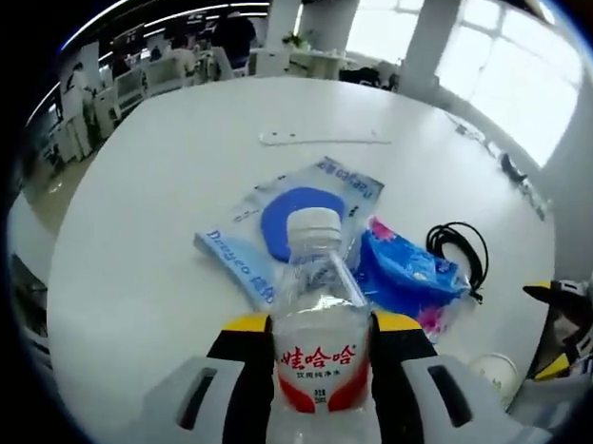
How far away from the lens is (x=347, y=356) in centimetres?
7.5

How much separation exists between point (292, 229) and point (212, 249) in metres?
0.099

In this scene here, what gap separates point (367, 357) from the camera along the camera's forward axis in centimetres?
7.9

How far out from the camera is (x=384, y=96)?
0.733 meters

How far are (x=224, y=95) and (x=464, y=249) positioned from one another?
0.699m

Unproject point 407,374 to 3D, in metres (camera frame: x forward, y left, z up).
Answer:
(0.045, -0.036, -0.051)

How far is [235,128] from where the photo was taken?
1.176 feet

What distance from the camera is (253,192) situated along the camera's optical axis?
23.2 centimetres

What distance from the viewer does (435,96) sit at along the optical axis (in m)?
1.052

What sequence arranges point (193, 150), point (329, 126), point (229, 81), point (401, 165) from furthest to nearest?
point (229, 81) > point (329, 126) > point (401, 165) > point (193, 150)

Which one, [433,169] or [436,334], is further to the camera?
[433,169]

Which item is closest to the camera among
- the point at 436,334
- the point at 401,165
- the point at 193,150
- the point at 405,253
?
the point at 436,334

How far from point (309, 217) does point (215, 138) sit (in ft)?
1.048

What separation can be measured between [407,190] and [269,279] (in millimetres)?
261

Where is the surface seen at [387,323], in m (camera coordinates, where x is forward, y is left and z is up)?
(0.079, -0.042, -0.048)

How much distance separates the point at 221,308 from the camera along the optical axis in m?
0.162

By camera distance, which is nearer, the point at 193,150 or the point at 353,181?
the point at 353,181

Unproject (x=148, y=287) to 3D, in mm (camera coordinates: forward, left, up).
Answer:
(160, 157, -66)

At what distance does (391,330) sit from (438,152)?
55.6 cm

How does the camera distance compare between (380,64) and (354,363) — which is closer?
(354,363)

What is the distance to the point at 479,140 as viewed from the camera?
2.519ft

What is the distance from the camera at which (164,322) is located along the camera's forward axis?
0.468ft

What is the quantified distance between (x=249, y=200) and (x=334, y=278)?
16.1cm
